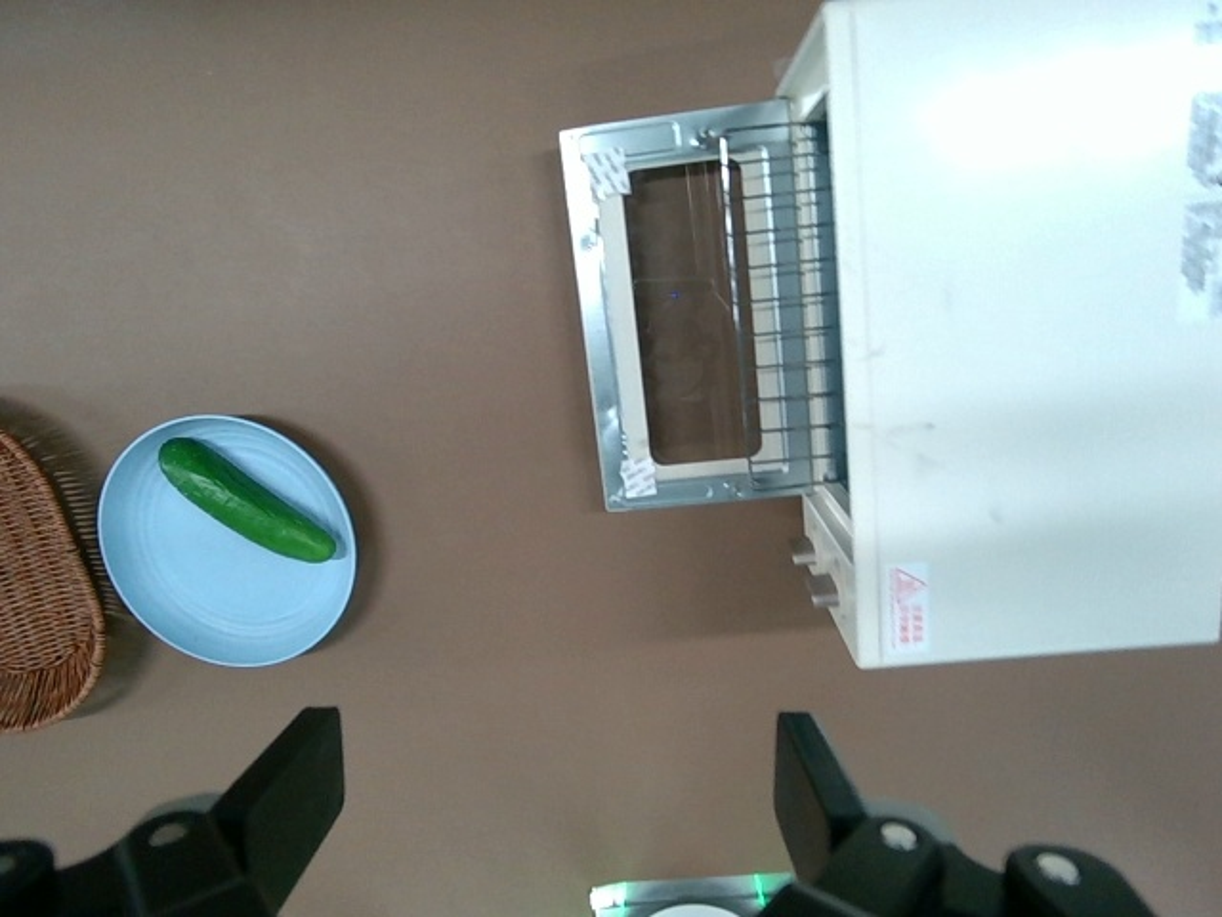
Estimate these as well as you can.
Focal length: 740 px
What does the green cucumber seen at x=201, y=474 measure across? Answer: 4.2 cm.
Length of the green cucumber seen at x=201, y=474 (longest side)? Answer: 16.1 cm.
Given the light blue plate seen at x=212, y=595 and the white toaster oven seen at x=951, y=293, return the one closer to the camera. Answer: The white toaster oven.
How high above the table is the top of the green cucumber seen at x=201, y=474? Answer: 3.9 cm.
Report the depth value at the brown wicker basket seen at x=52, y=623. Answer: 66.0 cm.
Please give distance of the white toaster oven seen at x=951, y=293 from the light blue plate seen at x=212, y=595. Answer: 63.4 cm.
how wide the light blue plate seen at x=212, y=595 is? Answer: 22.5 cm.
